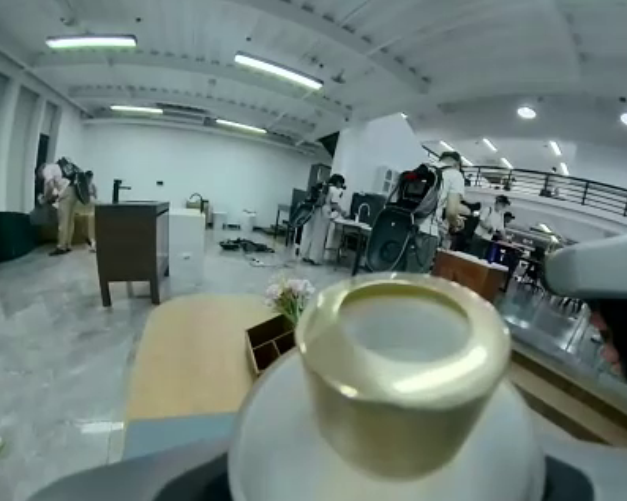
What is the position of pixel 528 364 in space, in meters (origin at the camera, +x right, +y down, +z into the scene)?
(1.520, 0.765, 1.130)

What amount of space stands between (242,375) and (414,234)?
1223 mm

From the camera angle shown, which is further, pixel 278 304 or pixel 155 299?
pixel 155 299

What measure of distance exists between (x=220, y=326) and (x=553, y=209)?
7.20 meters

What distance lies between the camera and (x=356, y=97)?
3.48 m

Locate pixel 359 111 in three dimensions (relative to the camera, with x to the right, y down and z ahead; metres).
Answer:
(0.655, -2.319, 3.777)

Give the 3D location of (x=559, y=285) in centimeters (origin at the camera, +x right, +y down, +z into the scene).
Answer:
(11.5, 1.0, 7.5)

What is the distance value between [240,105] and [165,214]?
3720 millimetres

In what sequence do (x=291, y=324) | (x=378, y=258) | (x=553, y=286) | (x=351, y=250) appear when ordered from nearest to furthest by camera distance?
(x=553, y=286) < (x=291, y=324) < (x=378, y=258) < (x=351, y=250)

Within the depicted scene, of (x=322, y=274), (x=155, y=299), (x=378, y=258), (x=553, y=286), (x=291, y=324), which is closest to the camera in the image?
(x=553, y=286)

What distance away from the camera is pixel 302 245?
3808 millimetres

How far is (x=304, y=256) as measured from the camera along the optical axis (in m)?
3.81

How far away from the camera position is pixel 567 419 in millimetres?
641

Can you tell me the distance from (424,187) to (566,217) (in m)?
5.96

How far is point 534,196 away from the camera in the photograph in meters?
4.55

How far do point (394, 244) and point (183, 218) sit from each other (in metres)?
2.64

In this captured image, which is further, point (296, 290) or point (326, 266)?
point (326, 266)

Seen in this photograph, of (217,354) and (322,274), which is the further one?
(322,274)

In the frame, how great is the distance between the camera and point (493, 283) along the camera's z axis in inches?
63.02

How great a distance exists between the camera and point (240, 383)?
492mm

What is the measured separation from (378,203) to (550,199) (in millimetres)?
4897

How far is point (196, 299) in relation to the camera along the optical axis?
0.92 meters

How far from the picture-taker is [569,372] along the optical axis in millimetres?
933
